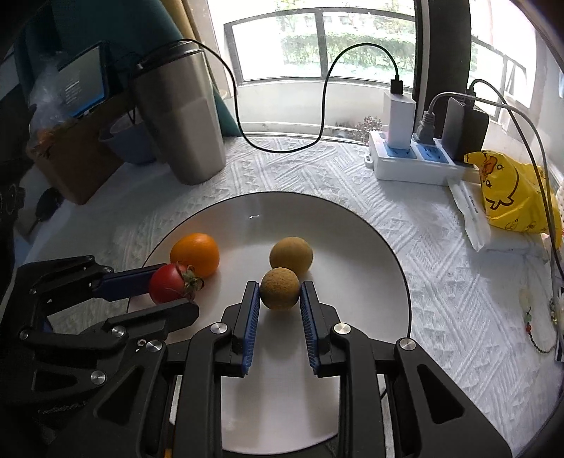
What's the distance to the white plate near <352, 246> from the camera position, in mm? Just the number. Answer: 141
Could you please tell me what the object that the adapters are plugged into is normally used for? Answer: It is normally used to supply electricity to several devices from one outlet.
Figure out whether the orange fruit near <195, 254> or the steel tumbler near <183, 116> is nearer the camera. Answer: orange fruit
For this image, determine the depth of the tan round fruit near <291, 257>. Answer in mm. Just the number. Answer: 135
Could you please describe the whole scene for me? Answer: A black gripper is holding a small round brown item above a round plate on a light, textured tabletop, with a few other round items on the plate and a second black robotic arm at the left. Behind the plate are a metal container, cables, plugged-in adapters and a crumpled packet. A bright window is in the background.
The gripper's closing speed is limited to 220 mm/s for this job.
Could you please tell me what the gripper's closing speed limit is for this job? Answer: The gripper's closing speed is limited to 220 mm/s.
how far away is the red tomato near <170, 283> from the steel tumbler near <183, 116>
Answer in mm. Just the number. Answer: 161
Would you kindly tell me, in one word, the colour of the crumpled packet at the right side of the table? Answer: Yellow
